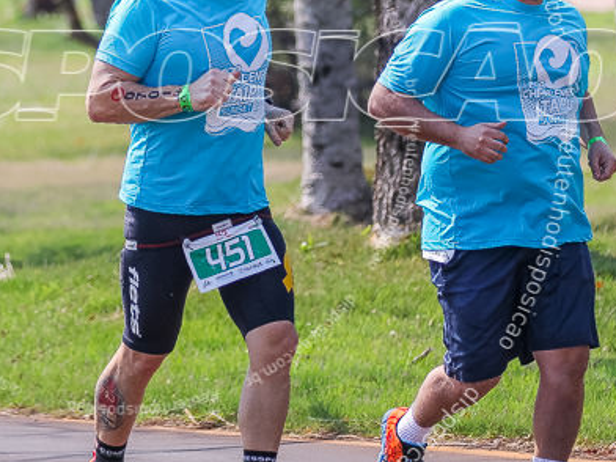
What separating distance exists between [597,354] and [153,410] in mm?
2353

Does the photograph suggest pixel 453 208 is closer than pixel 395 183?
Yes

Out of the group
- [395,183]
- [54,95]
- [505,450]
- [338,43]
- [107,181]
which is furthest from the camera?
[54,95]

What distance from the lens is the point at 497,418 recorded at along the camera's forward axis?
17.2 meters

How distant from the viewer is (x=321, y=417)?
1776 centimetres

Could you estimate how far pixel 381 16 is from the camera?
23161 mm

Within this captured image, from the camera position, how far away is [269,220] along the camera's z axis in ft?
42.1

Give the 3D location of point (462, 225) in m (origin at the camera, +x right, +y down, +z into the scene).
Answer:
(0.51, -0.02, 12.87)

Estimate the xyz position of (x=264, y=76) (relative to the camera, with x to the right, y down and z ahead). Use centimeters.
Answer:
(-14, -51, 1294)

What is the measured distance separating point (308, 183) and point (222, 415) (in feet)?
29.6

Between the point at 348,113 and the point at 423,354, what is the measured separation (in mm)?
7673

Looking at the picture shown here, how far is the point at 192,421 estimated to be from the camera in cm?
1804

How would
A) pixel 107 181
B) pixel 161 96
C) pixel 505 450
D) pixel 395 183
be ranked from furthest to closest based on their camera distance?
pixel 107 181, pixel 395 183, pixel 505 450, pixel 161 96

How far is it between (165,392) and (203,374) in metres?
0.52

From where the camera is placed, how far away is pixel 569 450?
12.8 m

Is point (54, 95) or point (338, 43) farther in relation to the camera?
point (54, 95)

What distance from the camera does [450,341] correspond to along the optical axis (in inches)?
511

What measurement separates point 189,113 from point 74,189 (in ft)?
87.3

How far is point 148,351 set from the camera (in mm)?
12920

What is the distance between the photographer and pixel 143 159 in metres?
12.8

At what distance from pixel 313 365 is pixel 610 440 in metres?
2.92

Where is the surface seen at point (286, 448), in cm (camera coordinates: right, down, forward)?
(-9, 93, 1672)

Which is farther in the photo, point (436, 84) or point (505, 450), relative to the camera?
point (505, 450)
